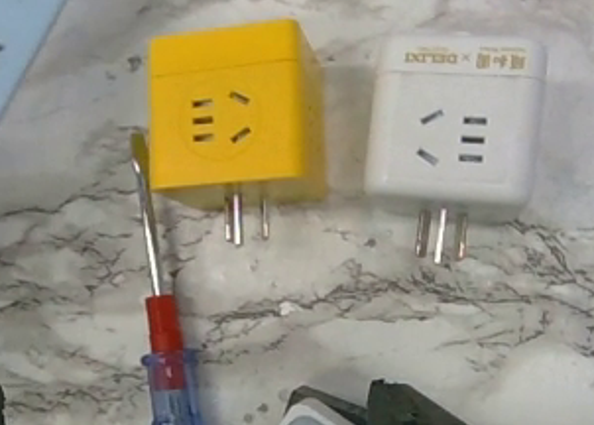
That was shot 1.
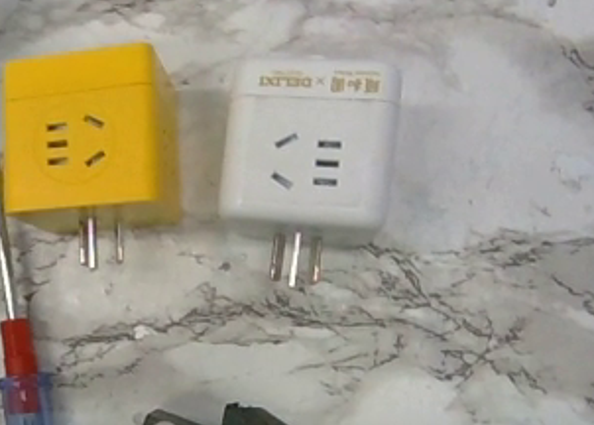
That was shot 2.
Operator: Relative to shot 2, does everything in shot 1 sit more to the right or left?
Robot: right
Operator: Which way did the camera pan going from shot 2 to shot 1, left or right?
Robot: left
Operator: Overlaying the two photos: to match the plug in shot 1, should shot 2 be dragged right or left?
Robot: right
